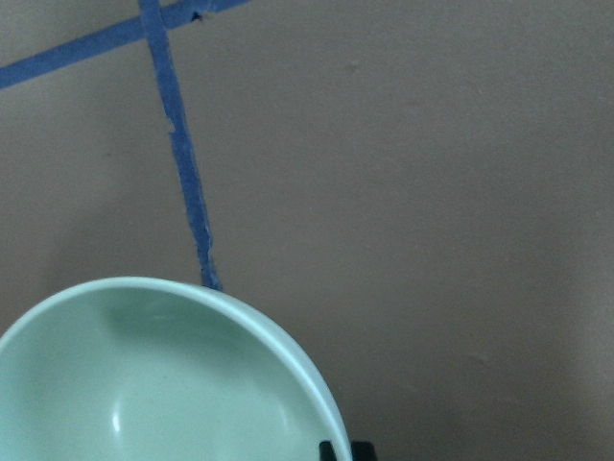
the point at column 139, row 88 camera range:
19.6 cm.
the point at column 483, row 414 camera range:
17.9 cm.
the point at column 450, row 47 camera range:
16.6 cm.
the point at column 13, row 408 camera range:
17.8 cm.
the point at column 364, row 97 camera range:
17.5 cm.
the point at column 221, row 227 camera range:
19.6 cm.
